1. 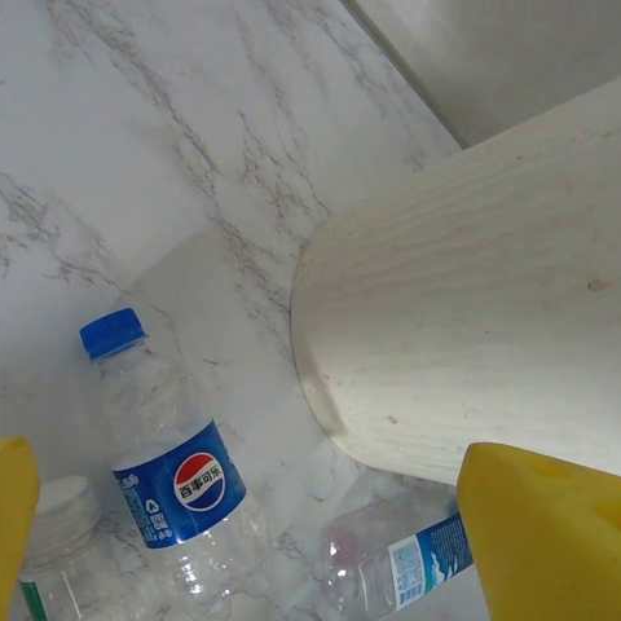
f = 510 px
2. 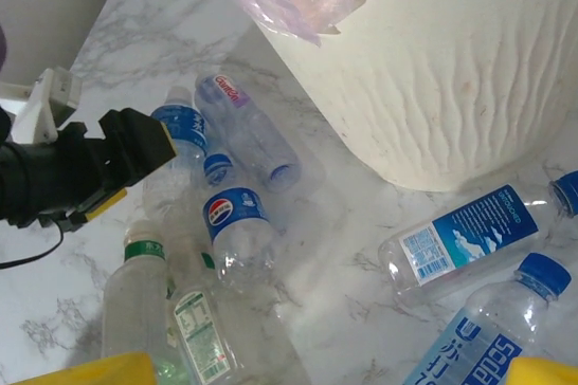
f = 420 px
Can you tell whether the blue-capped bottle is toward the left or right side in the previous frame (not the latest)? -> left
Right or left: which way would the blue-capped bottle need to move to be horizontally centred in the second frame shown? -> left
